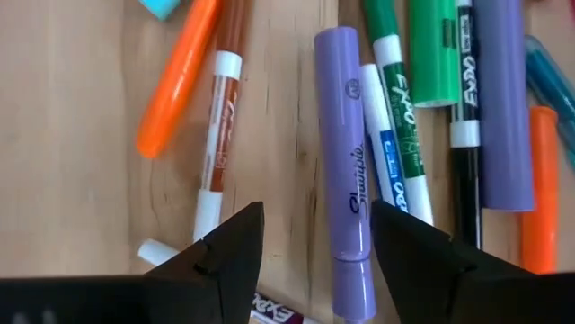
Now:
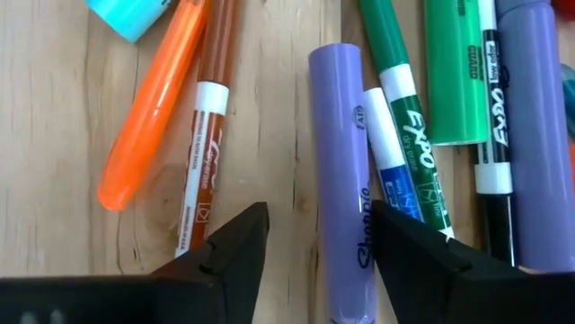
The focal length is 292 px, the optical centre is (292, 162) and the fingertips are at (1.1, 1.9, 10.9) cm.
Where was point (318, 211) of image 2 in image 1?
[317, 163]
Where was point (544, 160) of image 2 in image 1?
[504, 118]
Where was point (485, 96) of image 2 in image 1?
[457, 63]
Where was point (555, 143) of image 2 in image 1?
[513, 103]
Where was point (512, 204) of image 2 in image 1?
[479, 156]
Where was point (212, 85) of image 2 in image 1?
[228, 53]
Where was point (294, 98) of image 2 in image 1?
[296, 67]
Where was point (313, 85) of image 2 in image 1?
[317, 62]
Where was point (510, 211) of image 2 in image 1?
[477, 162]
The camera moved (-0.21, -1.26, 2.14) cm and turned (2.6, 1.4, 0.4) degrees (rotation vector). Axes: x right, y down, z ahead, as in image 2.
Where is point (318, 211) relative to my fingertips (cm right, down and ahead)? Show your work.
In image 1: (317, 163)
Lens distortion: small
Corrected for the turn = (317, 163) rotated by (-2.6, -1.4, -0.4) degrees = (310, 176)
Shift in y = 176 − 211 = -35 px
Pixels from centre = 176 − 162 = 14 px
Depth = (focal length × move down − pixels from centre × move ahead) / shift = (292 × (-1.26) − 14 × 2.14) / (-35) = (-367.92 − 29.96) / (-35) = -397.88 / (-35) = 11.4 cm
Right of the camera = (x − centre x) × depth / focal length = (318 − 292) × 11.4 / 292 = 1.0 cm
Down from the camera = (y − centre y) × depth / focal length = (211 − 162) × 11.4 / 292 = 1.9 cm
Offset = (right, down, depth) − fingertips = (1.0, 1.9, 11.4) − (1.1, 1.9, 10.9) = (-0.1, 0.0, 0.5) cm
Between the fingers? yes
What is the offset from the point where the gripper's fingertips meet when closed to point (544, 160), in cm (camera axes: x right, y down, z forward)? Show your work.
In image 1: (504, 118)
Lens distortion: small
Corrected for the turn = (504, 118) rotated by (-2.6, -1.4, -0.4) degrees = (492, 131)
Shift in x = 492 − 544 = -52 px
Pixels from centre = 492 − 292 = 200 px
Depth = (focal length × move right − pixels from centre × move ahead) / shift = (292 × (-0.21) − 200 × 2.14) / (-52) = (-61.32 − 428) / (-52) = -489.32 / (-52) = 9.4 cm
Right of the camera = (x − centre x) × depth / focal length = (544 − 292) × 9.4 / 292 = 8.1 cm
Down from the camera = (y − centre y) × depth / focal length = (160 − 162) × 9.4 / 292 = -0.1 cm
Offset = (right, down, depth) − fingertips = (8.1, -0.1, 9.4) − (1.1, 1.9, 10.9) = (7.0, -2.0, -1.5) cm
Between the fingers? no
